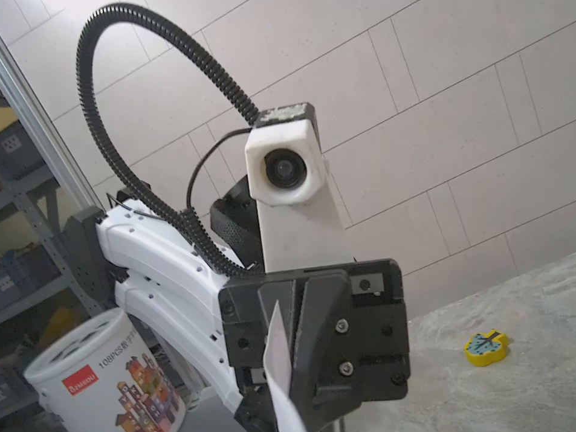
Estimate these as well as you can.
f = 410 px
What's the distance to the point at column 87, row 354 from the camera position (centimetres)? About 64.3 cm
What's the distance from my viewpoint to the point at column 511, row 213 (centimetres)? About 69.9 cm
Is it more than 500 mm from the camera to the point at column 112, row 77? Yes
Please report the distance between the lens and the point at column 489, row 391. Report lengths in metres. About 0.480 m
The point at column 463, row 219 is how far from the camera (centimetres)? About 71.1 cm
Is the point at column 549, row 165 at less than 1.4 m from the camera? Yes
